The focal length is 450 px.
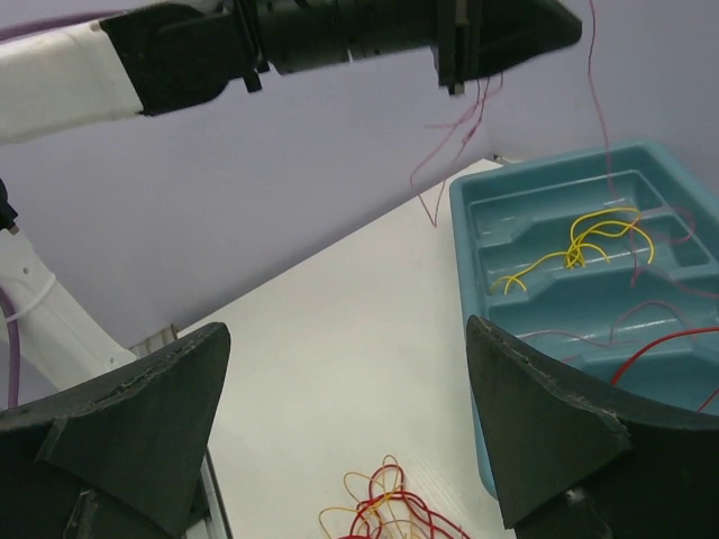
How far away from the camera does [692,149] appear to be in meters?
0.592

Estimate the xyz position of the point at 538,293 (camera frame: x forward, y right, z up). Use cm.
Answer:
(52.2, 20.8, -2.4)

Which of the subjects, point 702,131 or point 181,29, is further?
point 702,131

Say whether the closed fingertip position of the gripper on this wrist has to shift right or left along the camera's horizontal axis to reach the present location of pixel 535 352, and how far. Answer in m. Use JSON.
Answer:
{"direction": "right", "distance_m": 0.048}

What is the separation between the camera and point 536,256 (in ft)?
2.046

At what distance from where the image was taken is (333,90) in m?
0.741

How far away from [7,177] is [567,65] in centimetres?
81.7

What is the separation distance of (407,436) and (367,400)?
7.3cm

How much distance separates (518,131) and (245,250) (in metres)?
0.562

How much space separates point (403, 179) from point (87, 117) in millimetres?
664

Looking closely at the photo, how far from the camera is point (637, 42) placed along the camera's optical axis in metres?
0.576

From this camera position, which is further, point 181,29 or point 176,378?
point 181,29

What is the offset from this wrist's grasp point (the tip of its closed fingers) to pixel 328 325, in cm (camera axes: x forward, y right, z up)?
(52.1, -4.5, -5.9)

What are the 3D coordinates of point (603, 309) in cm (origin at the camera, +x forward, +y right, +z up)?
(51.5, 28.3, -4.3)

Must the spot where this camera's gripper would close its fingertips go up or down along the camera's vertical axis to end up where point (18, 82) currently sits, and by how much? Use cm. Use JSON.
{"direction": "up", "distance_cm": 13.6}

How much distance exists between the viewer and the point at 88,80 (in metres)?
0.268

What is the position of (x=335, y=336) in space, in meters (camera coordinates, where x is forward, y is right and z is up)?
(0.646, -0.038, -0.092)

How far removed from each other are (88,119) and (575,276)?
48.5cm

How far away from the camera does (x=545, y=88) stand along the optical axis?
29.21 inches

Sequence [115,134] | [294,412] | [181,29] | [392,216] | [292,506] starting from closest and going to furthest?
1. [181,29]
2. [292,506]
3. [294,412]
4. [115,134]
5. [392,216]

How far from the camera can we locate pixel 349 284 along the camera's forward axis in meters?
0.732

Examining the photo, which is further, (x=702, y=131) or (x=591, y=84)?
(x=591, y=84)

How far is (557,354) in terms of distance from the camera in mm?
504

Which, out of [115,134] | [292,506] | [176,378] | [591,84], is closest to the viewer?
[176,378]

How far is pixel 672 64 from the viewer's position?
0.556 metres

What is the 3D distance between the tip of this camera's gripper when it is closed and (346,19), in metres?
0.203
